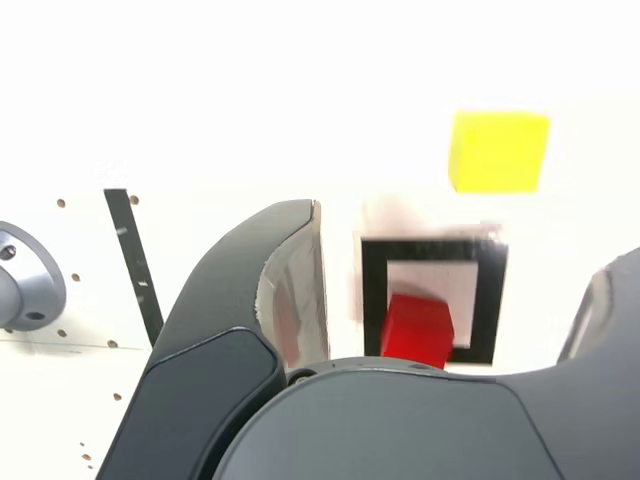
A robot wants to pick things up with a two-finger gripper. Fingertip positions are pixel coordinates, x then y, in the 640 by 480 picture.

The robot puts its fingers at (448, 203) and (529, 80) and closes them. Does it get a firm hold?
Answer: Yes

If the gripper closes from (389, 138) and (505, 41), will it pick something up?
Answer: No

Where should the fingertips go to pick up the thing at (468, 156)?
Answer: [[433, 190], [549, 101]]

